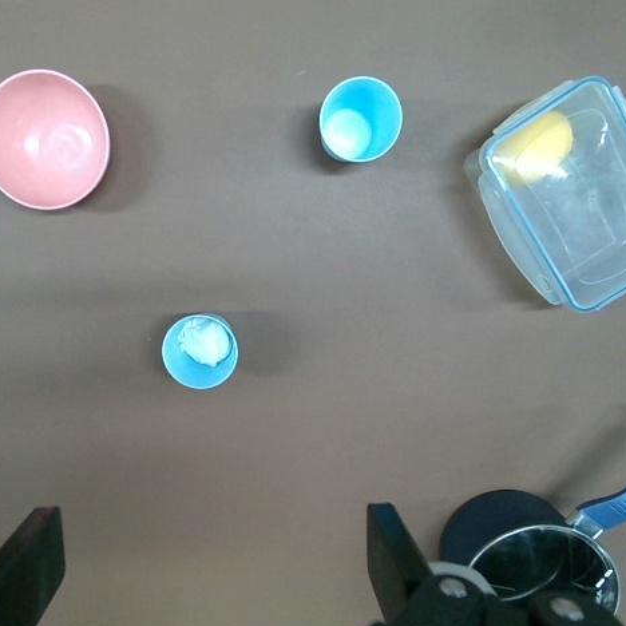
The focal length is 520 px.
Query: How far does the arm still need to advance before the fingertips are even with the grey-blue cup located at (201,352)? Round it.
Result: 17 inches
Query: Is the grey-blue cup located at (201,352) to the gripper's left or to its right?
Result: Left
